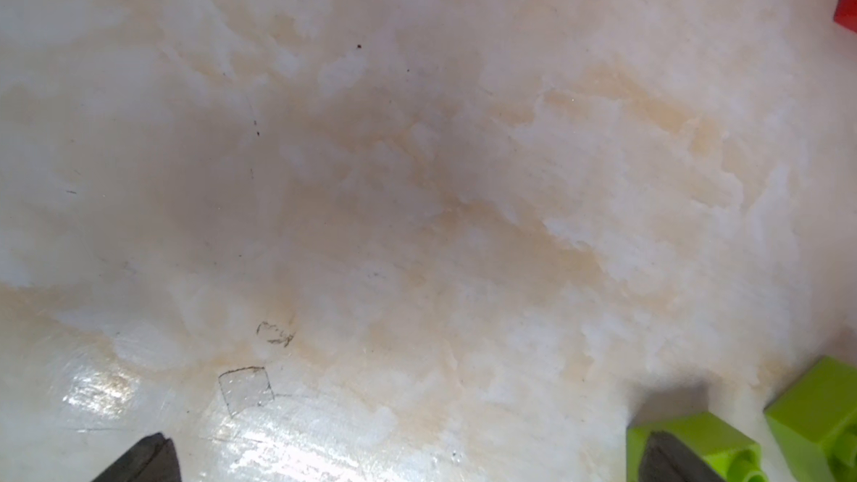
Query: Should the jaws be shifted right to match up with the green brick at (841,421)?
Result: yes
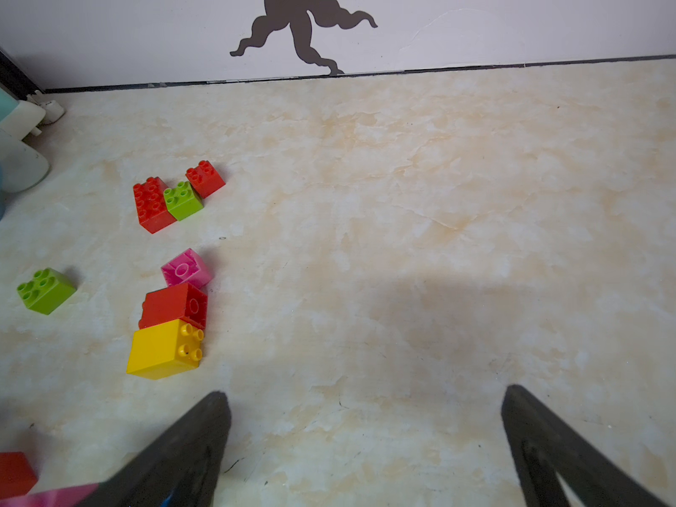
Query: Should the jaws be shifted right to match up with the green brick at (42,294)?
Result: no
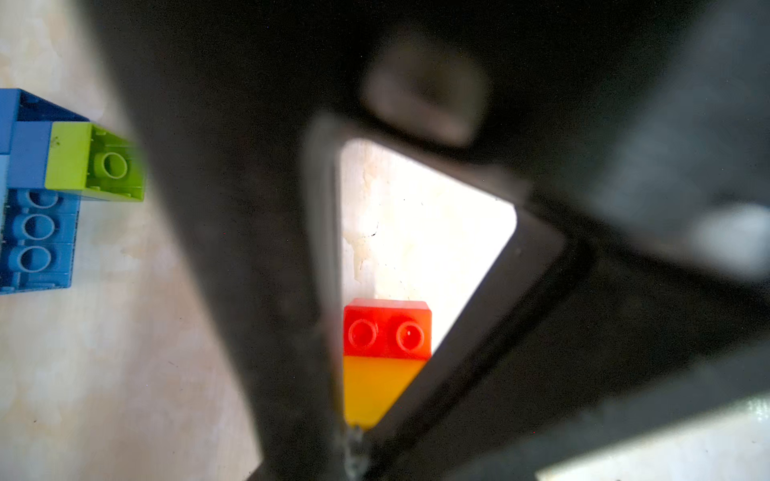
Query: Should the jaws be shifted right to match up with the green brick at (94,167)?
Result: no
